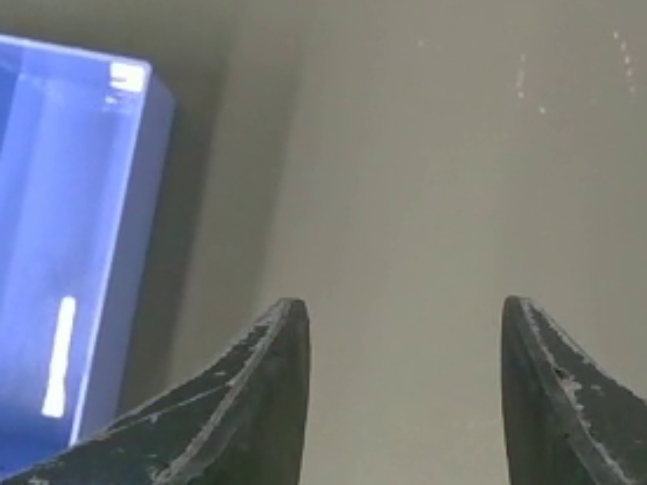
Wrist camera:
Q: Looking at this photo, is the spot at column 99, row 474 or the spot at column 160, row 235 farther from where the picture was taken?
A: The spot at column 160, row 235.
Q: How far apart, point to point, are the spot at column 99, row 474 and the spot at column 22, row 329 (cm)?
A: That's roughly 34.7 cm.
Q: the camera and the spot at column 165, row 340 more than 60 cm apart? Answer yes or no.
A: No.
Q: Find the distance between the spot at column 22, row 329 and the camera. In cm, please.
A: Maybe 41.1 cm.
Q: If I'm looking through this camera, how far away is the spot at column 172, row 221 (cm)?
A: Looks like 41.4 cm.
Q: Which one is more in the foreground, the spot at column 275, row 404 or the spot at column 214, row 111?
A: Should be the spot at column 275, row 404.
